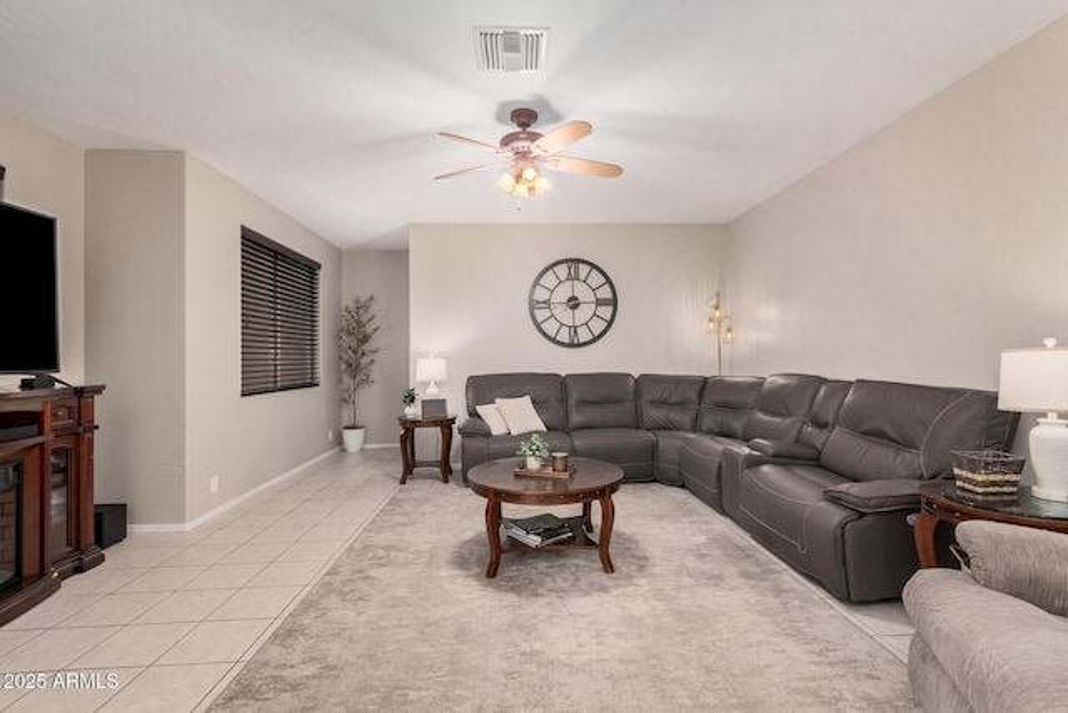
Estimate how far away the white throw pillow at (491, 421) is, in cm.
486.1
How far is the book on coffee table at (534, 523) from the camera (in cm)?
300.8
